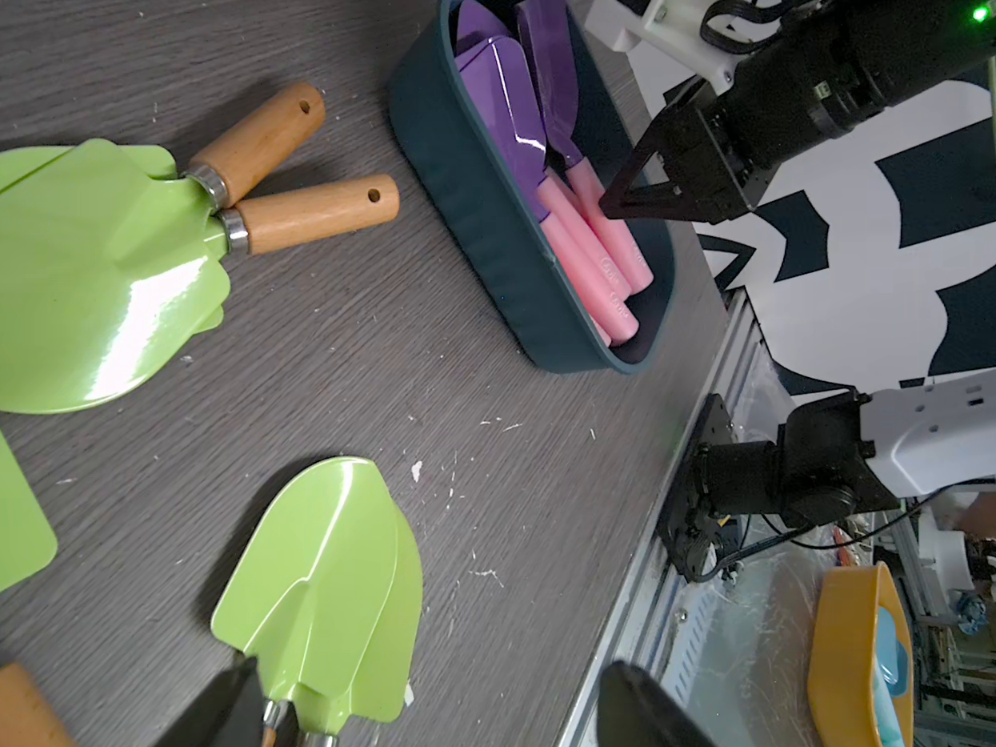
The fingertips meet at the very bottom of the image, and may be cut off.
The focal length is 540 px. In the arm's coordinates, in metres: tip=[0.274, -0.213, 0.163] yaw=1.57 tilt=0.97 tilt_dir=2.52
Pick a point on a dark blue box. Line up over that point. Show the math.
Dark blue box: at (476, 208)
Spot straight below the gripper: (170, 620)
Gap right in the image ≈ 0.133 m
Gap up in the image ≈ 0.202 m
Image right, in the arm's axes = (cos(yaw), sin(yaw)) = (cos(1.57), sin(1.57)) = (0.001, 1.000)
Image up, in the arm's axes = (-sin(yaw), cos(yaw)) = (-1.000, 0.001)
Move = gap right × image right + gap up × image up = 0.133 × (0.001, 1.000) + 0.202 × (-1.000, 0.001) = (-0.202, 0.133) m
Goal = tip + move = (0.274, -0.213) + (-0.202, 0.133) = (0.072, -0.080) m
Length of the move = √((-0.202)² + 0.133²) = 0.242 m
Lined up before the move (within 0.02 m)? 0.242 ≥ 0.02, so no
